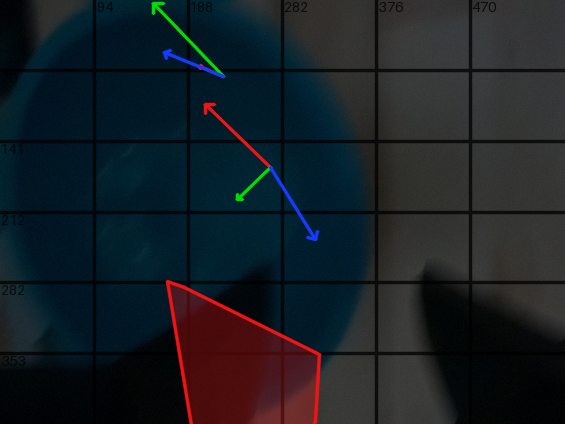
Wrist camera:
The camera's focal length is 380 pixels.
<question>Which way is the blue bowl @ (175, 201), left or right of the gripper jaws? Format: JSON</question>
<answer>{"result": "left"}</answer>
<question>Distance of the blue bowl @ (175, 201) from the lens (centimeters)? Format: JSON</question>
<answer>{"result_cm": 18.1}</answer>
